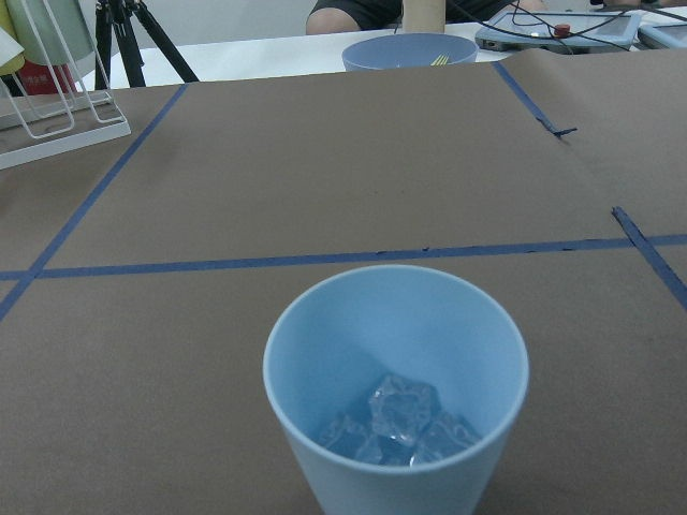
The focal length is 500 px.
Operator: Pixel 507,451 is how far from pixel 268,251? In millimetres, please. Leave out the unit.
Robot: 198
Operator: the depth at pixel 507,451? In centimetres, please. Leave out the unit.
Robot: 21.1
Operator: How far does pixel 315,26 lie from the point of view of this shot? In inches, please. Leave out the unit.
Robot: 49.7
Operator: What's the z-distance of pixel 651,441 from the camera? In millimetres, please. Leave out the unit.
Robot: 210
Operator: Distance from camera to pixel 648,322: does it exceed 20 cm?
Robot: yes
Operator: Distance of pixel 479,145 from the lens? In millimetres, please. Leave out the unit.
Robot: 446
